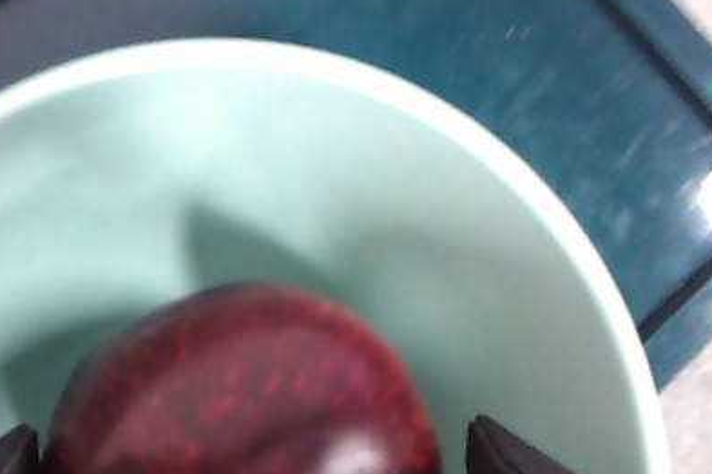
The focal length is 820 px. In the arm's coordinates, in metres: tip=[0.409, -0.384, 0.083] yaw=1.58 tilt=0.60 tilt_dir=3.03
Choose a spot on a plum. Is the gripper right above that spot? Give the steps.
Plum: pixel (243, 473)
Where the gripper would land: (262, 444)
Error right in the picture ≈ -0.005 m
Error up in the picture ≈ -0.004 m
Picture right, in the arm's axes = (cos(yaw), sin(yaw)) = (cos(1.58), sin(1.58)) = (-0.009, 1.000)
Picture up, in the arm's axes = (-sin(yaw), cos(yaw)) = (-1.000, -0.009)
Move = error right × picture right + error up × picture up = -0.005 × (-0.009, 1.000) + (-0.004) × (-1.000, -0.009) = (0.004, -0.005) m
New position = tip + move = (0.409, -0.384) + (0.004, -0.005) = (0.413, -0.389) m
Length of the move = √(0.004² + (-0.005)²) = 0.006 m
Lined up (within 0.02 m)? 0.006 < 0.02, so yes
